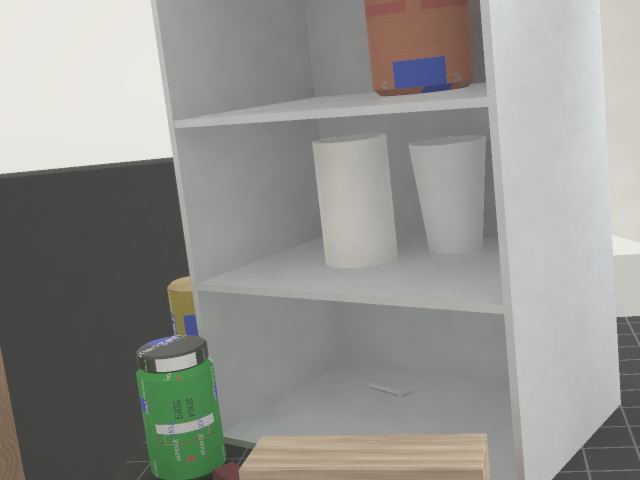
pixel x=583, y=244 z-depth: 0.754 meters.
the mug seen at x=355, y=200 z-depth: 0.806 meters.
the jar seen at x=180, y=408 z-depth: 0.760 meters.
the cup seen at x=451, y=191 z-depth: 0.811 meters.
pixel x=41, y=198 z-depth: 2.571 meters.
pixel x=626, y=215 z-depth: 5.534 meters.
depth of pixel x=281, y=183: 0.922 meters.
the cup seen at x=451, y=191–the mug seen at x=355, y=200 distance: 0.086 meters.
